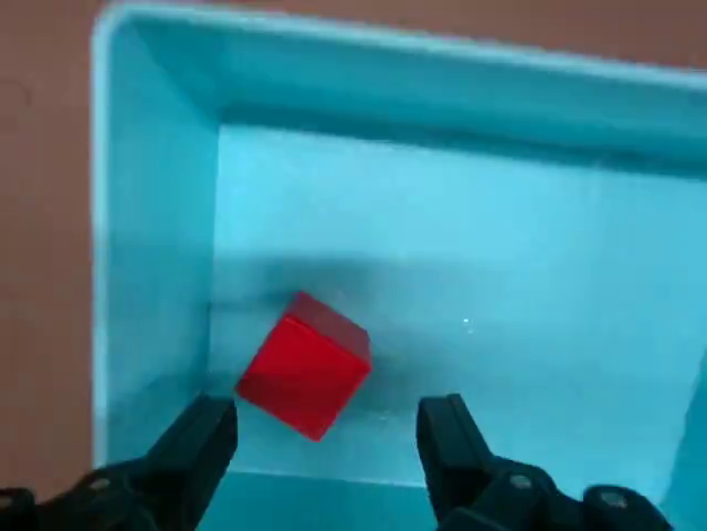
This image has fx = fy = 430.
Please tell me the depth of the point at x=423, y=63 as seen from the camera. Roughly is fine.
Depth: 14 cm.
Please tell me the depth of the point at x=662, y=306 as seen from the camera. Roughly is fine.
Depth: 25 cm.
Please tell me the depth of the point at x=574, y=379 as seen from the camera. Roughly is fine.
Depth: 26 cm.
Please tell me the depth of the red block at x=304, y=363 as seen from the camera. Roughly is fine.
Depth: 20 cm.
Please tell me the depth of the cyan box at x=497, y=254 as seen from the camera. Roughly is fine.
Depth: 24 cm.
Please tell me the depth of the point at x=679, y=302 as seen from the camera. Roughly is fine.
Depth: 25 cm.
